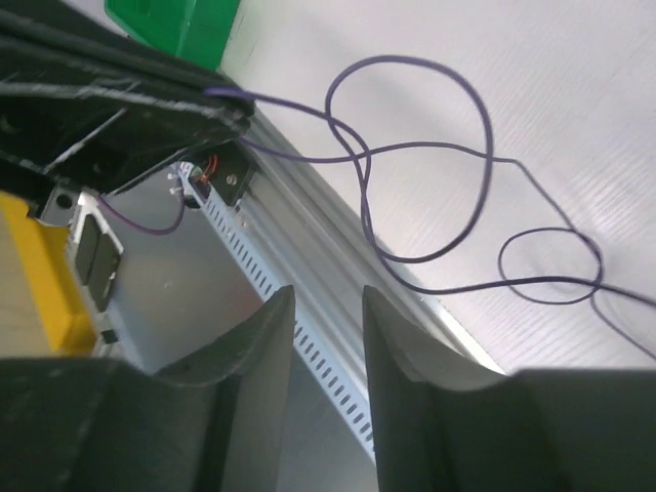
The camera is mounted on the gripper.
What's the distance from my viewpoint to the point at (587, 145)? 265mm.
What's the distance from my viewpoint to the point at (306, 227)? 431mm.
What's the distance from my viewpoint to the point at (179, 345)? 614mm.
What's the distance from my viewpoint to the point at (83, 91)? 113mm.
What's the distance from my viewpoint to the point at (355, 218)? 392mm.
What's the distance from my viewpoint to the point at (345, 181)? 394mm.
